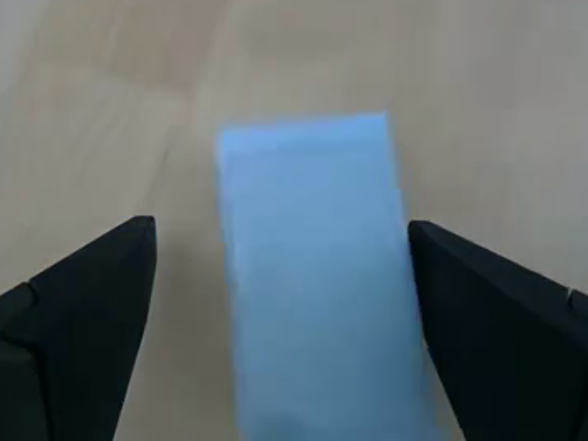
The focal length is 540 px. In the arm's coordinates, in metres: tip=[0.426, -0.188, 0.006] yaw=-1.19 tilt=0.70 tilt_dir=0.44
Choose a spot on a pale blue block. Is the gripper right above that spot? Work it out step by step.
Pale blue block: pixel (320, 257)
Spot straight below the gripper: (278, 241)
Offset right in the picture ≈ 0.008 m
Offset up in the picture ≈ -0.005 m
Picture right, in the arm's axes = (cos(yaw), sin(yaw)) = (cos(-1.19), sin(-1.19)) = (0.372, -0.928)
Picture up, in the arm's axes = (-sin(yaw), cos(yaw)) = (0.928, 0.372)
Move = offset right × picture right + offset up × picture up = 0.008 × (0.372, -0.928) + (-0.005) × (0.928, 0.372) = (-0.002, -0.009) m
Goal = tip + move = (0.426, -0.188) + (-0.002, -0.009) = (0.424, -0.197) m
Distance to move = √((-0.002)² + (-0.009)²) = 0.009 m
Lined up (within 0.02 m)? 0.009 < 0.02, so yes
